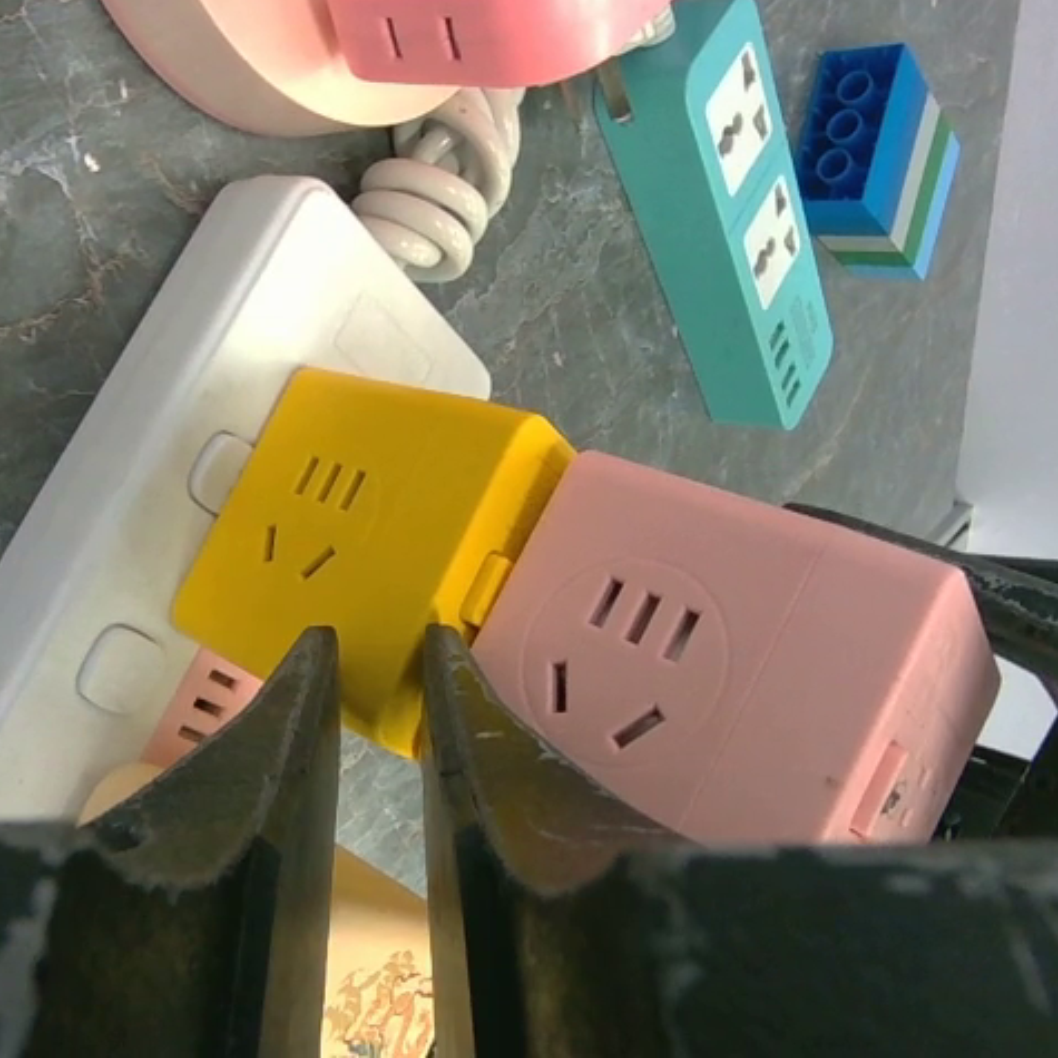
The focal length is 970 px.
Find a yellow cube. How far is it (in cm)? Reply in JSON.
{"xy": [395, 488], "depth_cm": 16.3}
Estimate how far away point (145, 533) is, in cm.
17.8
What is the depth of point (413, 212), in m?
0.220
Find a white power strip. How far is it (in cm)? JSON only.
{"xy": [283, 299], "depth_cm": 18.7}
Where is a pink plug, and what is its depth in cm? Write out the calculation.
Location: (736, 651)
Edge pixels: (502, 591), (969, 754)
Size in pixels = √((969 - 502)² + (754 - 591)²) = 495 px
Physical size ≈ 7.0 cm
Depth = focal length × physical size / size in pixels = 970 × 7.0 / 495 = 13.7 cm
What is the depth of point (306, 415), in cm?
18.3
